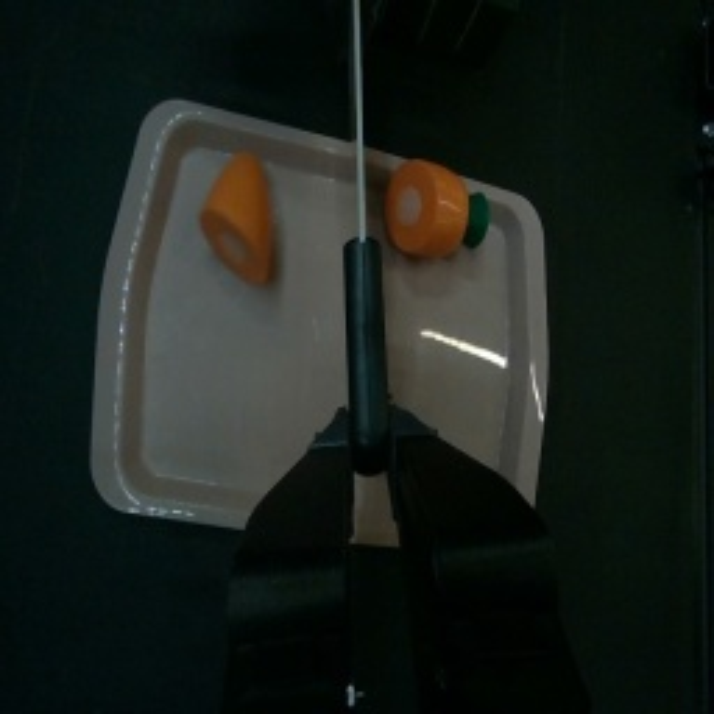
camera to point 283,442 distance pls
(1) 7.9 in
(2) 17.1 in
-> (1)
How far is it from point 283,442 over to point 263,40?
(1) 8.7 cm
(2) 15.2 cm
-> (2)
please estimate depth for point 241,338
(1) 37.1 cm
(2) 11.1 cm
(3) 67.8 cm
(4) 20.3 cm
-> (4)
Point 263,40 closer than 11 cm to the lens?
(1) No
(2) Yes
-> (1)
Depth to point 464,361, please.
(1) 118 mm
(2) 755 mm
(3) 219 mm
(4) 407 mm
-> (3)
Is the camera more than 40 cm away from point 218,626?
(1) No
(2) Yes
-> (1)
